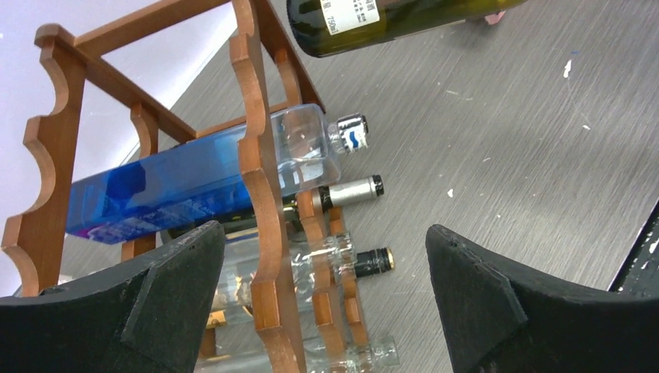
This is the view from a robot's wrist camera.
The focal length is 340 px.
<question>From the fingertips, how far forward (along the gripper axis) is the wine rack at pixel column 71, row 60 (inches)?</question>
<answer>9.7 in</answer>
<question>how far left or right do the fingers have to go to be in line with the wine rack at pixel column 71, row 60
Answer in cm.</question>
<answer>26.8 cm to the left</answer>
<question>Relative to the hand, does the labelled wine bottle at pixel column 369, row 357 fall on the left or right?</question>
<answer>right</answer>
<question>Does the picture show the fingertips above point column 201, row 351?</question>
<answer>yes</answer>
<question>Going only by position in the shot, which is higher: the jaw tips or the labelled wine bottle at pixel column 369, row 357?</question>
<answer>the jaw tips</answer>
